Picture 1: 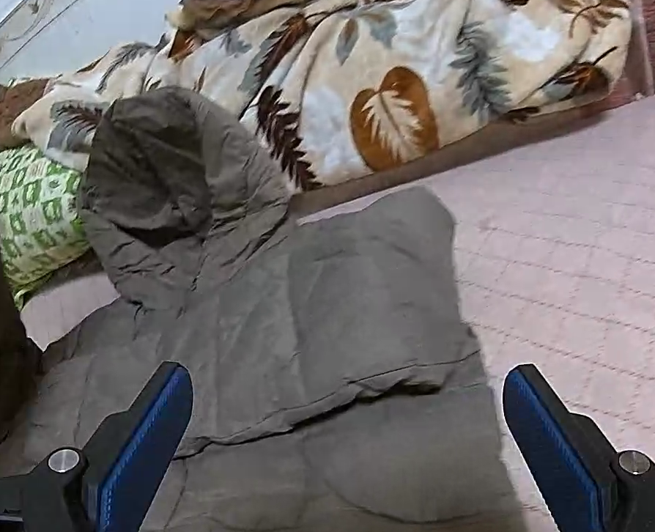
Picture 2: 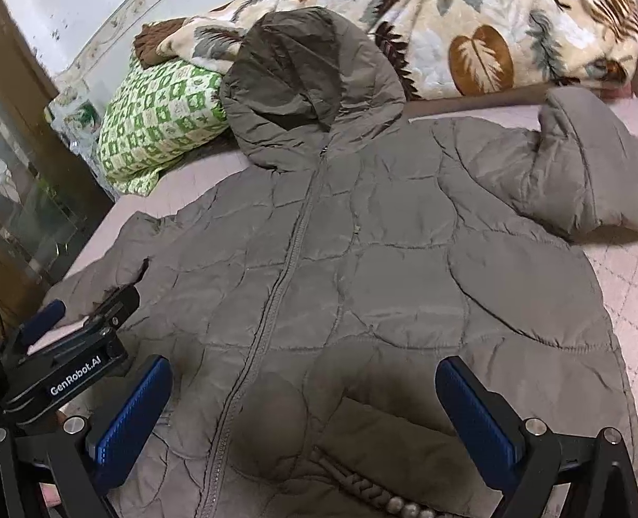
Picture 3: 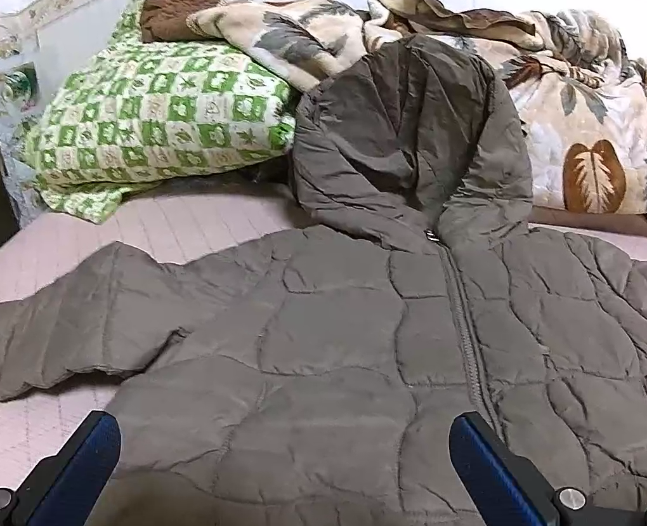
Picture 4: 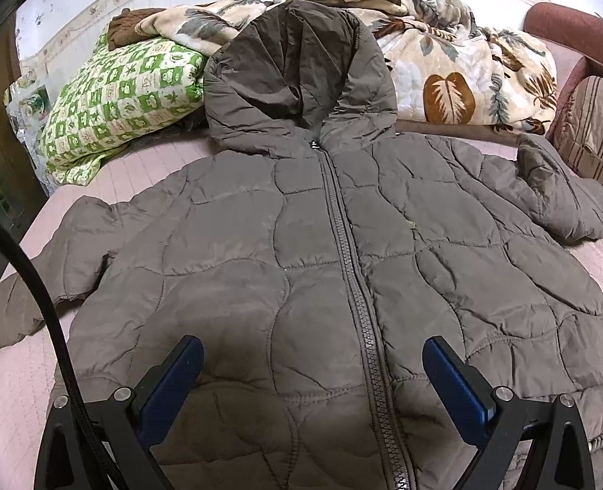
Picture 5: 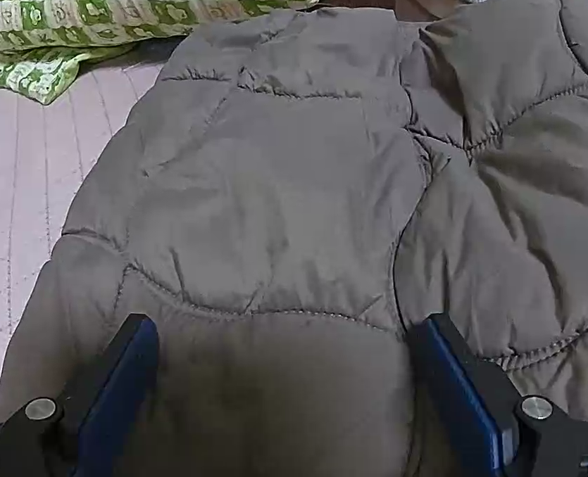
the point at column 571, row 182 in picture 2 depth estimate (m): 0.183
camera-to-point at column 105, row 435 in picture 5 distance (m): 0.077
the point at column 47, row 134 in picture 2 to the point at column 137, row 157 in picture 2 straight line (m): 0.651
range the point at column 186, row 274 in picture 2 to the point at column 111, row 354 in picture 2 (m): 0.211
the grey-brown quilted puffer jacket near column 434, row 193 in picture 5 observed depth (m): 0.141
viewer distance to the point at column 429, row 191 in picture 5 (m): 0.143
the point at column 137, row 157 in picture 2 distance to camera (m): 0.648
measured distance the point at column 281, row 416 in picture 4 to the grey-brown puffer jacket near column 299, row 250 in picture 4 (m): 0.122
